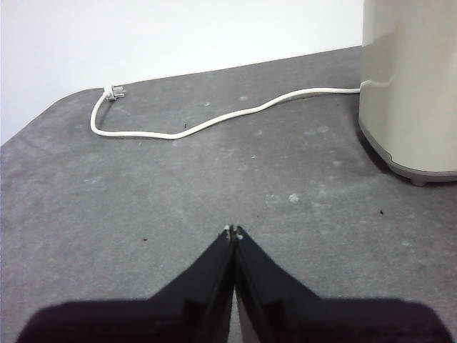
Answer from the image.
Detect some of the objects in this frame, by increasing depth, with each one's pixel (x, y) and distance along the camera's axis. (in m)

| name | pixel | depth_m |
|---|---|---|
| beige appliance | [408, 111] | 0.272 |
| white power cord | [111, 93] | 0.668 |

